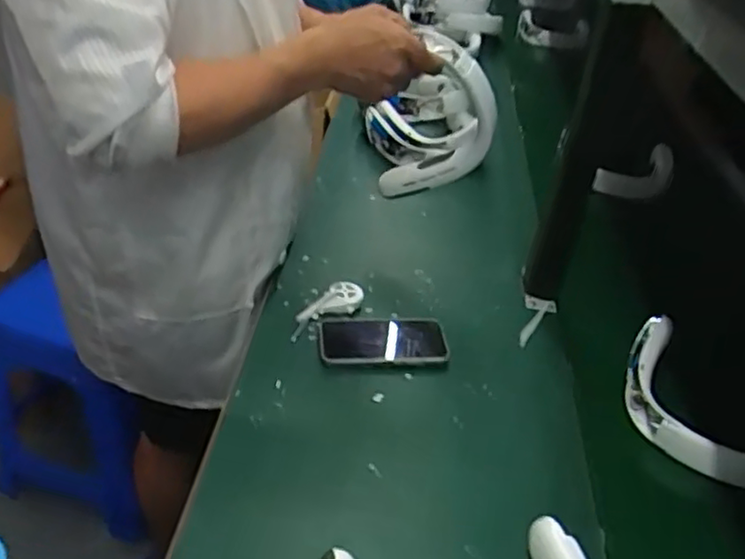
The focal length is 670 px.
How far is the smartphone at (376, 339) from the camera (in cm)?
81.0
